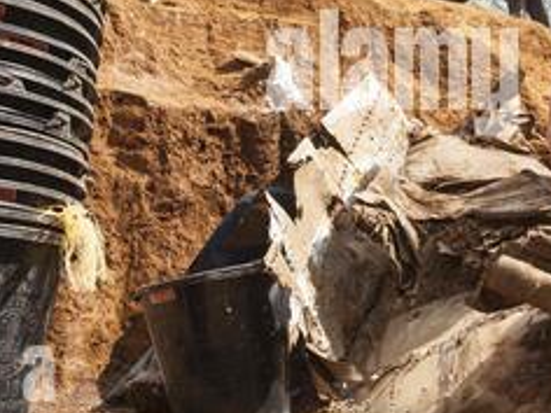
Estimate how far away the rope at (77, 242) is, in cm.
273.2
